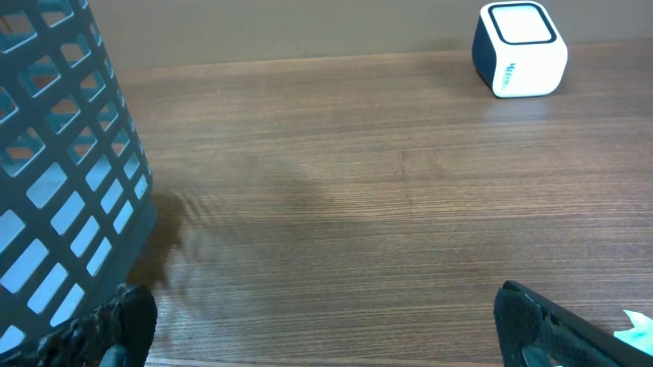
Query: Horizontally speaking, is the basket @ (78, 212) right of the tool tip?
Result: No.
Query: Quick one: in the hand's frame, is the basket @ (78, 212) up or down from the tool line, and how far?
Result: It's 3.6 cm down.
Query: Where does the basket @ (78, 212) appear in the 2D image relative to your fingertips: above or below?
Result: In the 2D image, the basket @ (78, 212) is above the fingertips.
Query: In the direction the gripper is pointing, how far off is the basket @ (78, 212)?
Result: 10.8 cm or so.
